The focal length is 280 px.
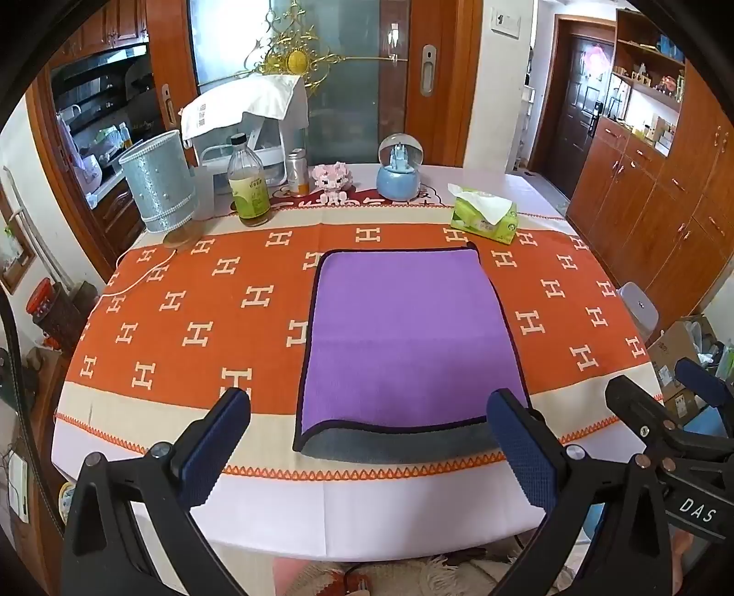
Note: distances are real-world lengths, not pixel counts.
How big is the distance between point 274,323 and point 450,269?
29.4cm

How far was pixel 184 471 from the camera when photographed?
60mm

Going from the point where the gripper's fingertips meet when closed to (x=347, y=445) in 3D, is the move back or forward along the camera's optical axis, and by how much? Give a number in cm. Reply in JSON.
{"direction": "forward", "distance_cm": 14.1}

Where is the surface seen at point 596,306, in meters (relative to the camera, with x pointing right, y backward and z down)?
(0.452, -0.416, -0.008)

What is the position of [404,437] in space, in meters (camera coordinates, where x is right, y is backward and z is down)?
(0.043, -0.286, 0.139)

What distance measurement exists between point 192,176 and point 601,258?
2.41 metres

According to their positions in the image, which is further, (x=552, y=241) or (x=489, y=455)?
(x=552, y=241)

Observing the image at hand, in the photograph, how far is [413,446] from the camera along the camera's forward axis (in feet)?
0.92

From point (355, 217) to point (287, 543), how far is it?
0.57 meters

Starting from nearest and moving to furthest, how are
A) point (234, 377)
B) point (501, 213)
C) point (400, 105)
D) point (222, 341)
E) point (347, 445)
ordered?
point (347, 445)
point (234, 377)
point (222, 341)
point (501, 213)
point (400, 105)

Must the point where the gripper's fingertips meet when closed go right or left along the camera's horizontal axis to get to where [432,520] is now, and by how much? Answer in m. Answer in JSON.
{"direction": "right", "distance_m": 0.072}

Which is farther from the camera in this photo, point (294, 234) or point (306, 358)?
point (294, 234)

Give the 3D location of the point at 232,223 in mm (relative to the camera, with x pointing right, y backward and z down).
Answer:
(-298, -563, -197)

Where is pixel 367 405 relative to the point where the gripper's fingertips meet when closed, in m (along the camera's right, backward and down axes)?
(0.003, -0.189, 0.076)

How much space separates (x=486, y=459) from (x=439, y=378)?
120 mm

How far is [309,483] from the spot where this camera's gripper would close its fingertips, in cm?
21.1

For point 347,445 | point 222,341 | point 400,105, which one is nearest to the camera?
point 347,445

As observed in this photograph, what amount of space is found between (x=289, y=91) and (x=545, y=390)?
2.498ft

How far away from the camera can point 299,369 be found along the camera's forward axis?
35.1cm

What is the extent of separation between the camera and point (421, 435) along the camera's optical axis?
0.29 meters

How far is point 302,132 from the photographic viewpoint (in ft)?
2.25

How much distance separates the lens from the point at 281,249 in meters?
0.50

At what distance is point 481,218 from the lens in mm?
489

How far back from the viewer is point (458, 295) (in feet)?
1.39

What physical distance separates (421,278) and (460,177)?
1.523 ft

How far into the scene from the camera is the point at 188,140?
1.734ft

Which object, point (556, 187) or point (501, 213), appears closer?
point (501, 213)
